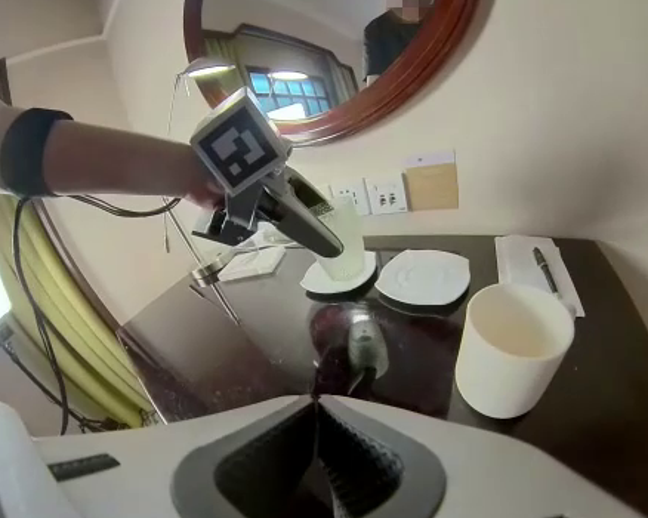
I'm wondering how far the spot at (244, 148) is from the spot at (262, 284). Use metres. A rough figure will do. 0.36 metres
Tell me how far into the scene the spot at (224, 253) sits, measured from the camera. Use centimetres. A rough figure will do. 72 centimetres
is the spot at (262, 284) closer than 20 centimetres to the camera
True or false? False
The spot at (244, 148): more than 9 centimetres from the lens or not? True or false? True
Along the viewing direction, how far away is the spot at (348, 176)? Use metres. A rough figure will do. 0.52 metres
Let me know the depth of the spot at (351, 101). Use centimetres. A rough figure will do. 41 centimetres
